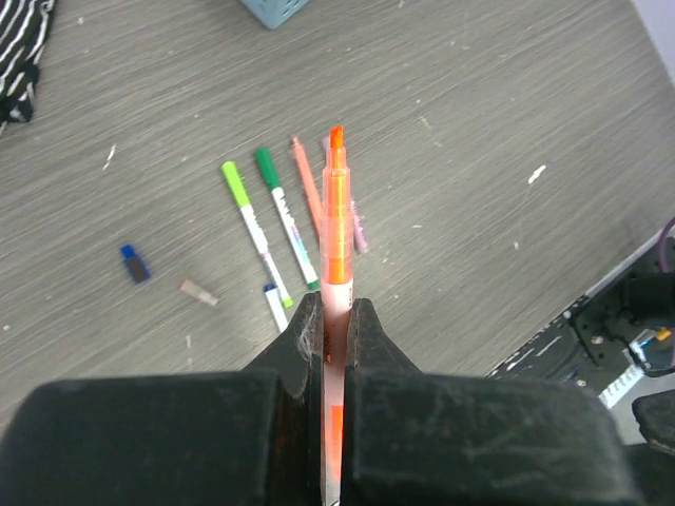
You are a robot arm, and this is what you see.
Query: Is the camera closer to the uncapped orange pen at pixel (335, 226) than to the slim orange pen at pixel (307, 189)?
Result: yes
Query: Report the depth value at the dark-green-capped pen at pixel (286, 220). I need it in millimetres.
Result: 385 millimetres
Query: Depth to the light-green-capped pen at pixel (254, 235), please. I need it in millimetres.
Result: 375 millimetres
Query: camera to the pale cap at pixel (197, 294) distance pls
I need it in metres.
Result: 0.361 metres
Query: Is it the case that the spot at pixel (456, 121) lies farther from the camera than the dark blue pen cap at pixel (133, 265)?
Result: yes
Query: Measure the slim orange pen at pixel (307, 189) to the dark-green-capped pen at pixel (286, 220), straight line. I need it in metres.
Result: 0.037 metres
